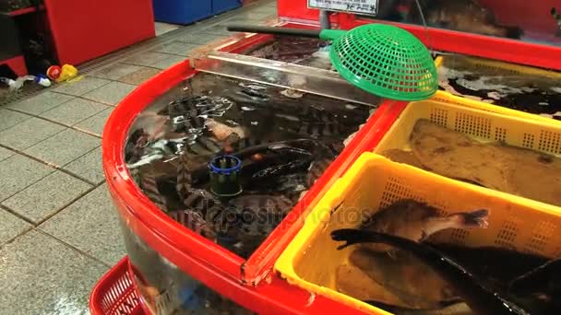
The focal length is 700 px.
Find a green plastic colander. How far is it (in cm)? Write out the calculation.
Pixel: (374, 59)
Edge pixels: (230, 26), (436, 79)
Span in pixels = sqrt((436 - 230)**2 + (79 - 26)**2) = 213 px
Actual span ~ 52.0 cm
Distance = focal length * actual span / span in pixels = 700 * 52.0 / 213 = 170.9 cm
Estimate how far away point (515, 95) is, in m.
2.02
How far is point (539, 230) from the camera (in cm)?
142.0
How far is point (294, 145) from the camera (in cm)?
174.1
